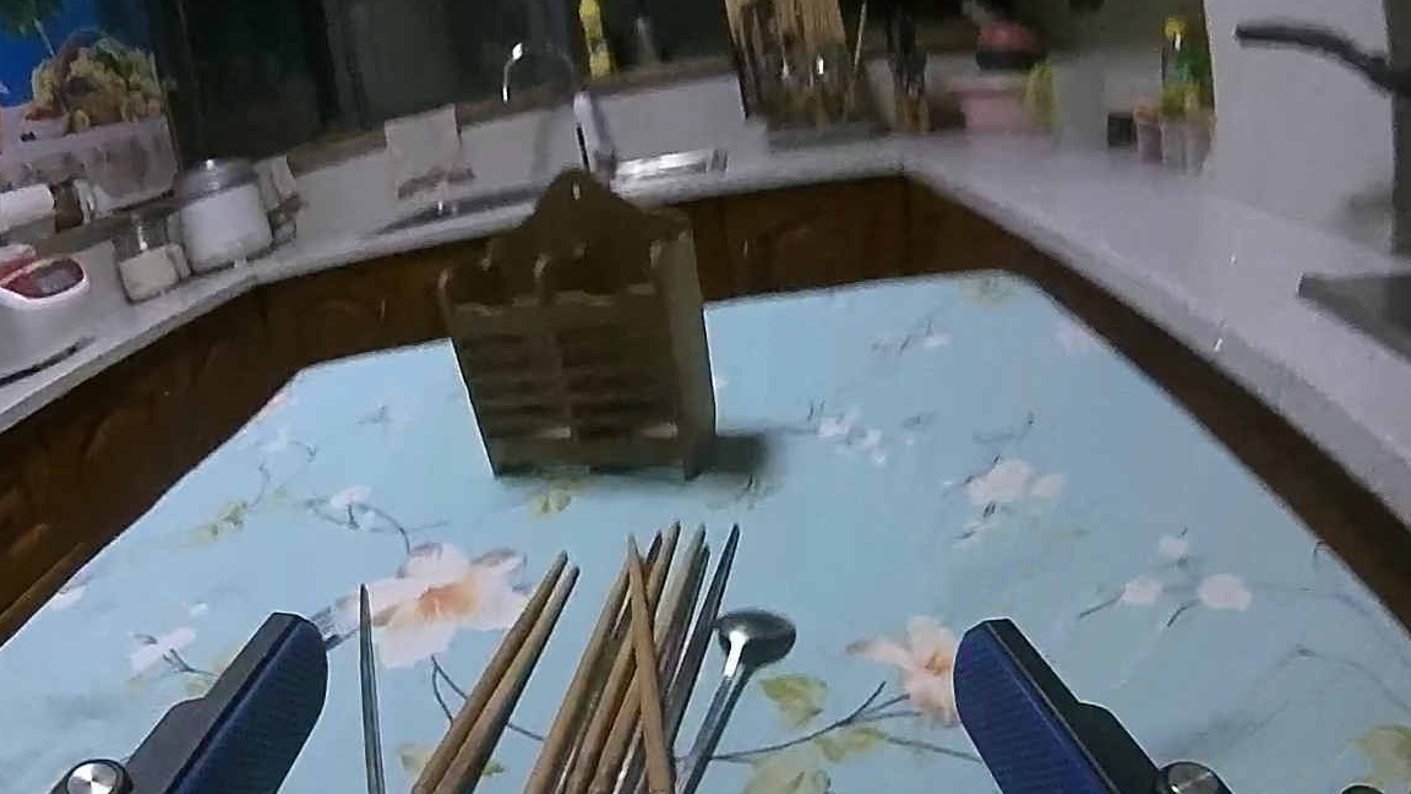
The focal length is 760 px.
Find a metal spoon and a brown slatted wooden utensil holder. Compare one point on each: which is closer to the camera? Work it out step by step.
Metal spoon: pixel (758, 637), depth ~ 30.9 cm
Brown slatted wooden utensil holder: pixel (575, 322), depth ~ 43.7 cm
Compare the depths: 30.9 < 43.7
Answer: metal spoon
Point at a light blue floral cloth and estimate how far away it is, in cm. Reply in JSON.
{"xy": [949, 455], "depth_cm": 41.2}
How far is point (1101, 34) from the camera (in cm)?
128.9
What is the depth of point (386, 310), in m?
1.581
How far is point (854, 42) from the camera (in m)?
1.681
